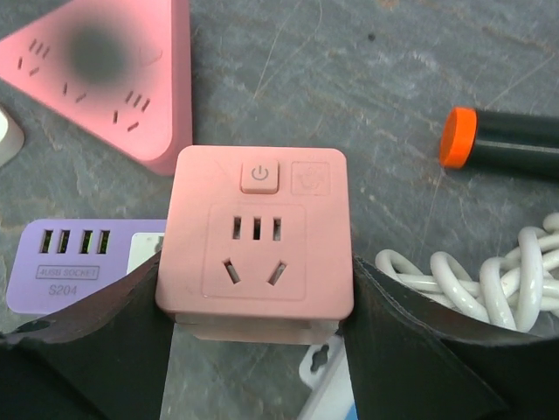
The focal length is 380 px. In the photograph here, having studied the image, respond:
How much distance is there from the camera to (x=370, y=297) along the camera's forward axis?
0.328 feet

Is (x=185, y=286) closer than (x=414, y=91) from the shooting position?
Yes

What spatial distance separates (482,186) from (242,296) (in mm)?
171

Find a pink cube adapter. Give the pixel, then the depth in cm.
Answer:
(255, 241), 11.6 cm

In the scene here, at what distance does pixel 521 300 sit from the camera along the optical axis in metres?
0.16

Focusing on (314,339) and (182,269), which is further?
(314,339)

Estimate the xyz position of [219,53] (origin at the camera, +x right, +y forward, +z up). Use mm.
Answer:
(-42, 264, 110)

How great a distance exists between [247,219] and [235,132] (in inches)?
5.23

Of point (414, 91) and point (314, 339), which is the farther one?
point (414, 91)

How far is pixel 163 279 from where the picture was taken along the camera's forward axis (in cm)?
11.2

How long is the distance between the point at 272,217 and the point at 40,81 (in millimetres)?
197

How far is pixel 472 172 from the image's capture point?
0.730 ft

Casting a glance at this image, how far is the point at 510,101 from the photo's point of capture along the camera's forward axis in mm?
238

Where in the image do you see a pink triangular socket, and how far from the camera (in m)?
(106,73), 0.218 m

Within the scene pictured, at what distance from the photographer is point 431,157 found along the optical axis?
227mm

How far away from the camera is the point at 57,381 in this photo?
0.06 m

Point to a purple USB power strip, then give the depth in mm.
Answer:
(80, 263), 179 mm

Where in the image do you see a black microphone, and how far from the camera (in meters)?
(540, 144), 0.194 meters

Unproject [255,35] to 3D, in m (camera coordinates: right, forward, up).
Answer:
(-0.017, 0.268, 0.124)

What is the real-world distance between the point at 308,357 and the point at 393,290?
10.2 centimetres

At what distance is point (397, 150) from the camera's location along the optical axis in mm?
230
